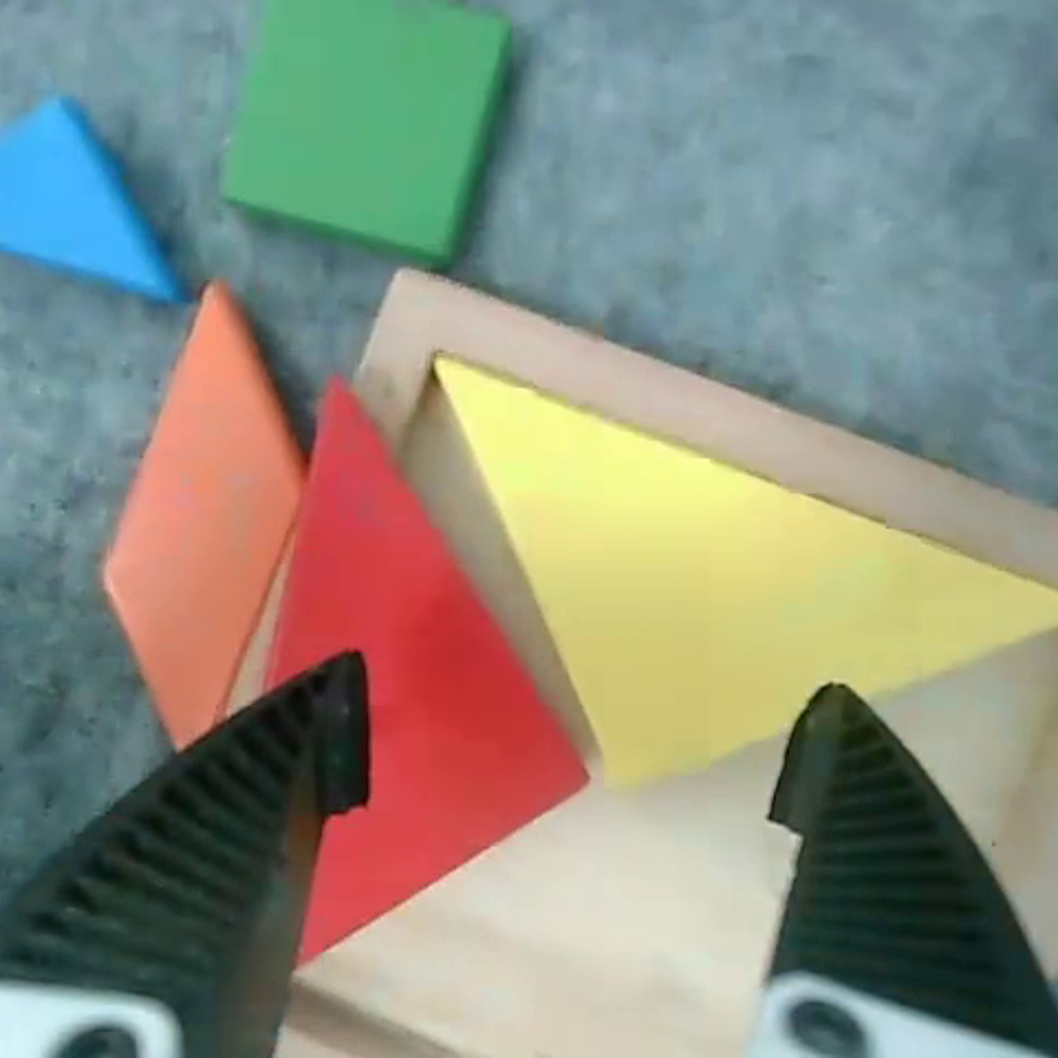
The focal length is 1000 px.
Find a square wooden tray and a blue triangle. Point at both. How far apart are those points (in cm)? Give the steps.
Square wooden tray: at (671, 395), depth ≈ 14.5 cm
Blue triangle: at (42, 197), depth ≈ 15.3 cm
Offset across the image ≈ 9.8 cm
Depth offset = 15.3 - 14.5 = 0.8 cm
Total distance = √(offset across the image² + depth offset²) = √(9.8² + 0.8²) = 9.8 cm
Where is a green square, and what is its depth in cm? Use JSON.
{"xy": [366, 122], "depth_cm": 14.8}
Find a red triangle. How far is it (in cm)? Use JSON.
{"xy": [395, 664], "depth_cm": 14.8}
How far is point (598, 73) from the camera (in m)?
0.153
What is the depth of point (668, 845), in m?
0.154
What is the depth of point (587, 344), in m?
0.146
